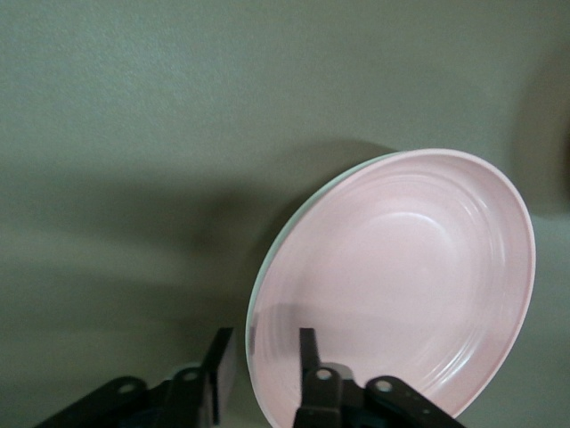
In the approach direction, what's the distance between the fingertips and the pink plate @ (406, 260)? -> Something like 6.1 centimetres.
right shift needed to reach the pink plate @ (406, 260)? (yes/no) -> Yes.
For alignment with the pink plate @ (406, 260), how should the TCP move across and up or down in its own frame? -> Move the gripper 8.7 centimetres right and 2.9 centimetres up.
